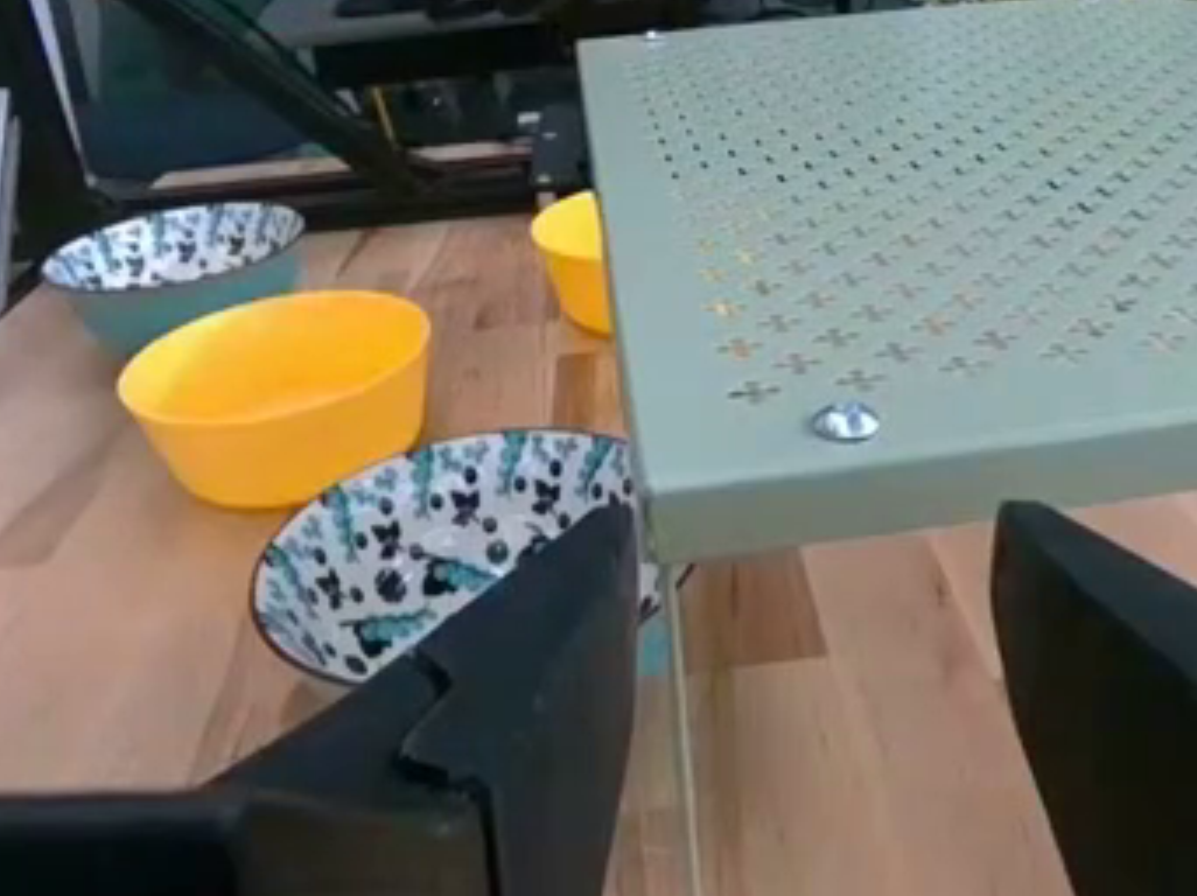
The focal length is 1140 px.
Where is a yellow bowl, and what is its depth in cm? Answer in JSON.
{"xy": [330, 351], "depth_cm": 50.1}
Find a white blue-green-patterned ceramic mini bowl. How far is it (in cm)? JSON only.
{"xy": [159, 288], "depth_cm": 50.9}
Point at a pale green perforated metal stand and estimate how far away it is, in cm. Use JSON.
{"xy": [1177, 250], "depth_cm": 20.8}
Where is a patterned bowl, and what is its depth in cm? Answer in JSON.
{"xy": [407, 540], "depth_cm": 34.8}
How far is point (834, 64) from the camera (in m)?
0.365
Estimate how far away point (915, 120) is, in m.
0.298
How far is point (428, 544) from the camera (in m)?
0.351
